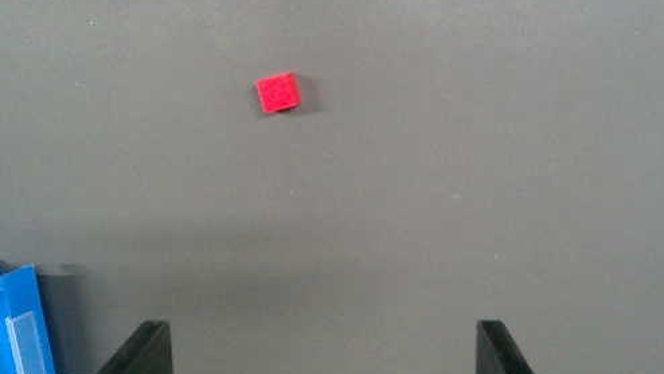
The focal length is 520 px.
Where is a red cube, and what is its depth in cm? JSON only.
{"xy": [277, 90], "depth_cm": 55.4}
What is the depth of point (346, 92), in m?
0.584
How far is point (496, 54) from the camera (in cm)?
57.2
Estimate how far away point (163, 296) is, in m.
0.633
